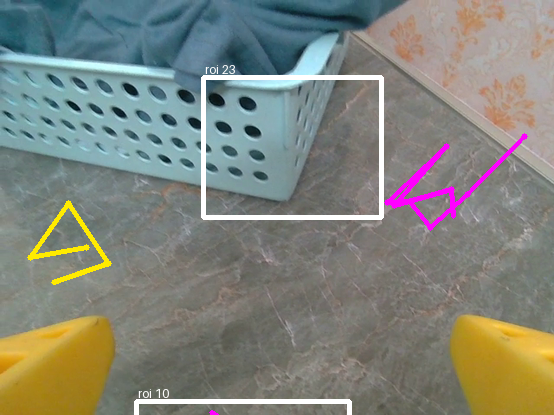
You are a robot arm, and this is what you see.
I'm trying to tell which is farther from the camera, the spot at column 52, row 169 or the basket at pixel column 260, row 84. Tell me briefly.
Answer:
It's the spot at column 52, row 169.
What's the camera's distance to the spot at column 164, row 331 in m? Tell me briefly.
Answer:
Somewhere near 0.158 meters.
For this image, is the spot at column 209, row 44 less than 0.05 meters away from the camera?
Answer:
no
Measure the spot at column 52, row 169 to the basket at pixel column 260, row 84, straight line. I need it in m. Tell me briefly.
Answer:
It comes to 0.182 meters.
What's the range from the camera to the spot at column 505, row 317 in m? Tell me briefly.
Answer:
Maybe 0.153 meters.
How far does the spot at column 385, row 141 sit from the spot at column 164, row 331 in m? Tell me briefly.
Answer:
Looks like 0.179 meters.
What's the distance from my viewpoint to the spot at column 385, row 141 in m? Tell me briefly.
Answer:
About 0.231 meters from the camera.
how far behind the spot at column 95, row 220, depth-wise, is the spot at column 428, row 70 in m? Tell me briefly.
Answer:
Around 0.157 meters deeper.
